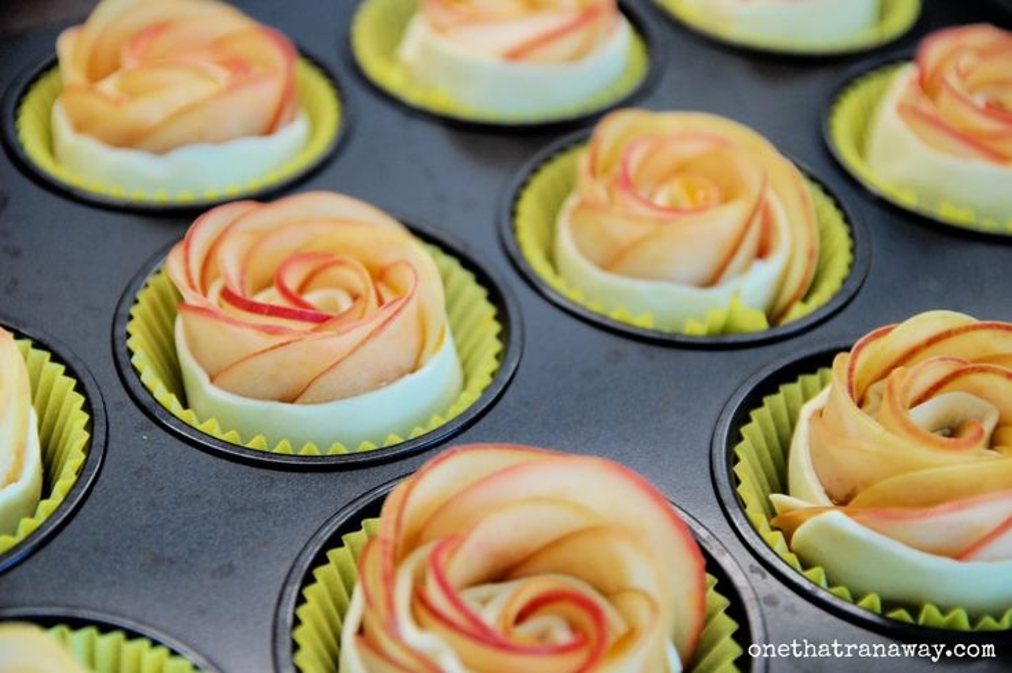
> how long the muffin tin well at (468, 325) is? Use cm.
About 7.3cm.
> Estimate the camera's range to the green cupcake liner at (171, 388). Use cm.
About 34.3cm.
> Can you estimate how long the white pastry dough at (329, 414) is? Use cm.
About 4.6cm.
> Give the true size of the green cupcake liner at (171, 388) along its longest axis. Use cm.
About 6.8cm.
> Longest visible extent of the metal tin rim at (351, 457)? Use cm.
About 6.8cm.
